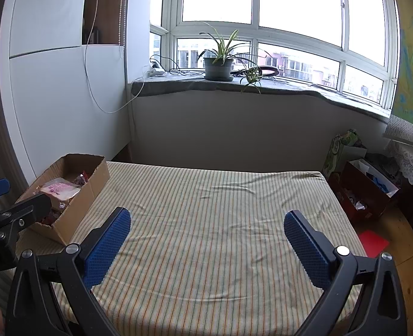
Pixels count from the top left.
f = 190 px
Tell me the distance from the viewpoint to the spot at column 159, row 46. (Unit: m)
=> 1.246 m.
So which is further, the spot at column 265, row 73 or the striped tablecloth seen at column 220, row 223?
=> The spot at column 265, row 73.
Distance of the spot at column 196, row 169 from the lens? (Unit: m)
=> 0.512 m.
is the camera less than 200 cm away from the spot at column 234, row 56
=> Yep.
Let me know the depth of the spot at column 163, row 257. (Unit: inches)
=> 11.1 in.
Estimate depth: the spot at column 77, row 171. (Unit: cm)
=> 45.9 cm.
